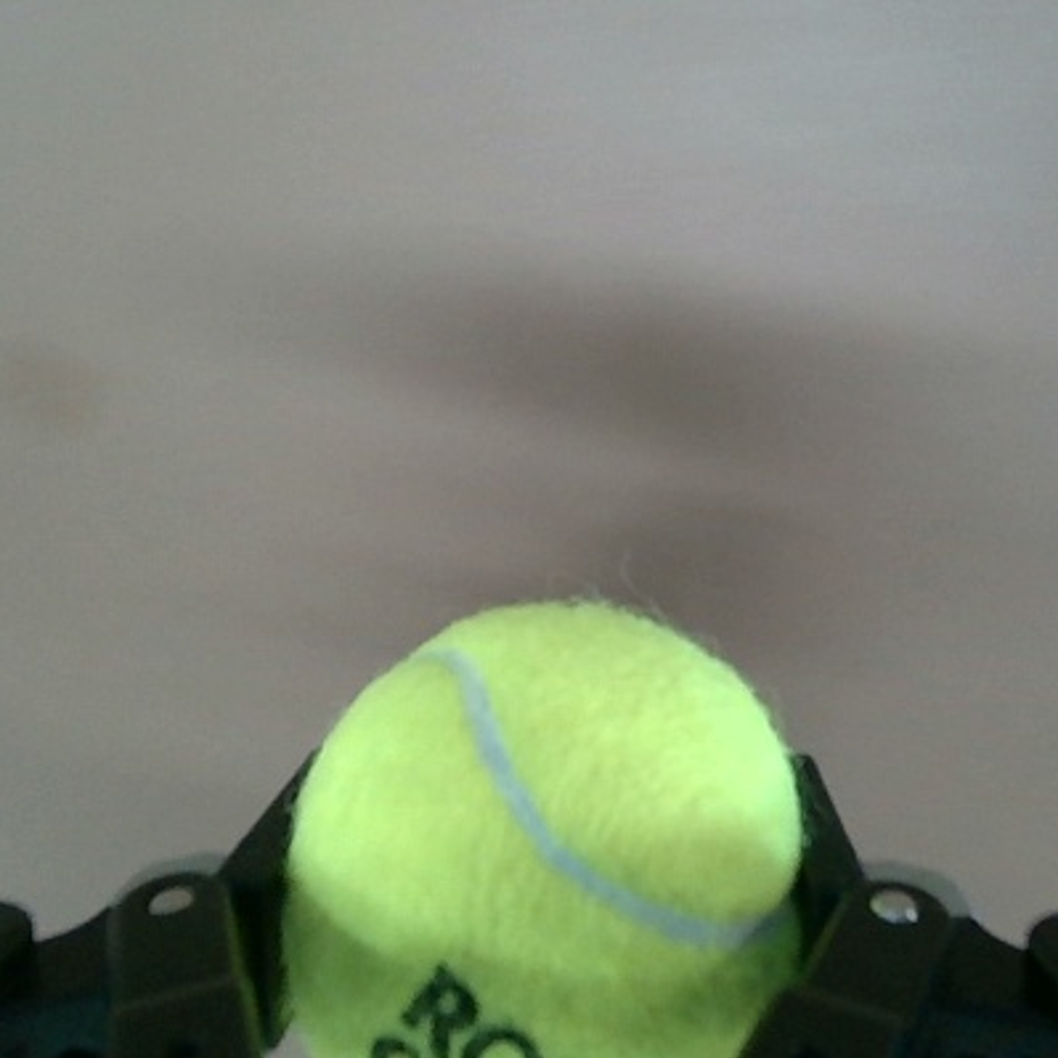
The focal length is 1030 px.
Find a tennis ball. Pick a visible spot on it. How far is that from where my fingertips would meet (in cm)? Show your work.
Where the fingertips would meet: at (570, 802), depth ≈ 16.4 cm
Tennis ball: at (544, 847), depth ≈ 11.5 cm
Ahead = object depth − fingertip depth = 11.5 − 16.4 = -4.9 cm
Right of the fingertips ≈ 0.0 cm
Down from the fingertips ≈ -1.3 cm
Straight-line distance = √(ahead² + right² + down²) = √((-4.9)² + 0.0² + (-1.3)²) = 5.1 cm
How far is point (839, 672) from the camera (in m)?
0.313
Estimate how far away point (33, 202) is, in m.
0.303
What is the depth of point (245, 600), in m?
0.325
